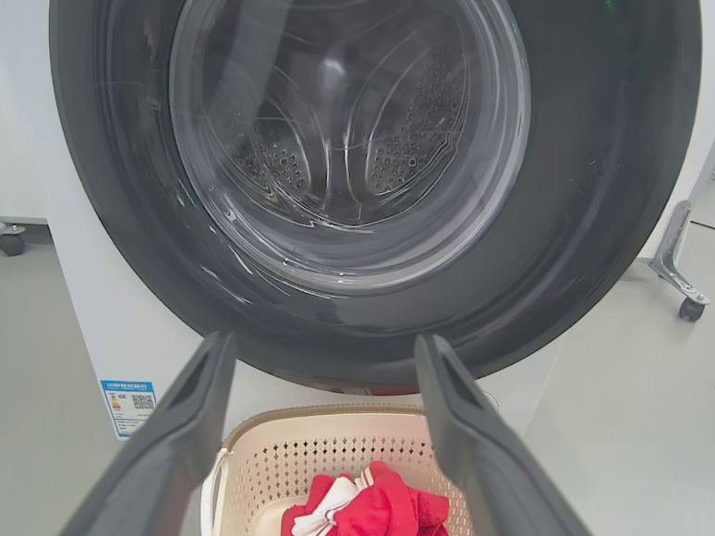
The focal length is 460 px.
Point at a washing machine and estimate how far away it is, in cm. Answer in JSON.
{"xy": [359, 134], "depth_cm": 45.3}
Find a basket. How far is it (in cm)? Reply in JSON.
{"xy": [294, 444], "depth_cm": 53.1}
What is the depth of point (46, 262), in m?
1.05
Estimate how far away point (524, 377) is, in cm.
56.1
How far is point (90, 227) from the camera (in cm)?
45.8
